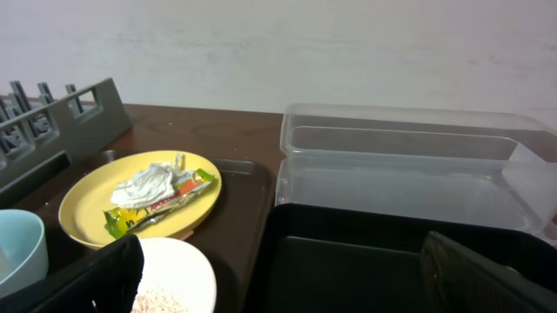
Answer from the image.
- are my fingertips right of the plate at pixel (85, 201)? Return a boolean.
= True
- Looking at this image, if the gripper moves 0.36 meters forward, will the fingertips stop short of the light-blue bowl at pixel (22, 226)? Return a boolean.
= False
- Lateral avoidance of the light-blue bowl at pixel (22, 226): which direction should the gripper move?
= right
